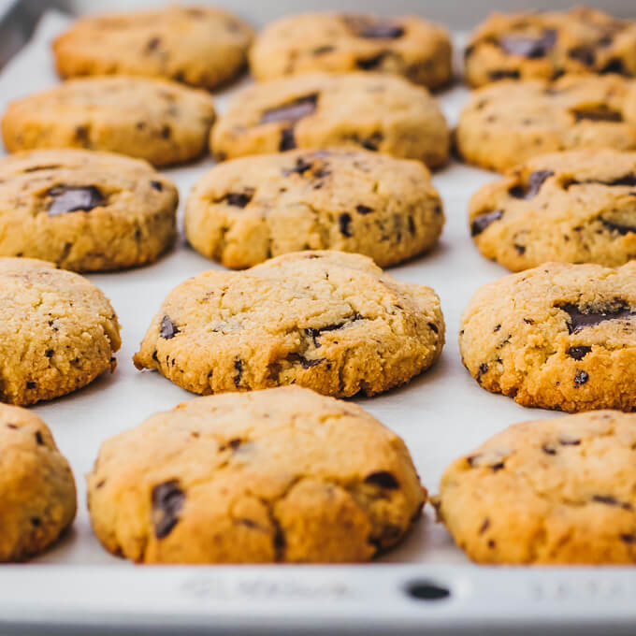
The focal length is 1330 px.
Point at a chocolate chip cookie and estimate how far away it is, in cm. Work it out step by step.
Pixel: (253, 483)
Opposite edges: (88, 488), (416, 477)
Apparent size = √((416 - 88)² + (488 - 477)²) = 328 px
Actual size ≈ 6.8 cm
Distance from the camera = focal length × actual size / apparent size = 1330 × 6.8 / 328 = 27.6 cm
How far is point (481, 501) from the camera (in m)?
0.273
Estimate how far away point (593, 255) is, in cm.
39.1
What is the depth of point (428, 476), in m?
0.308
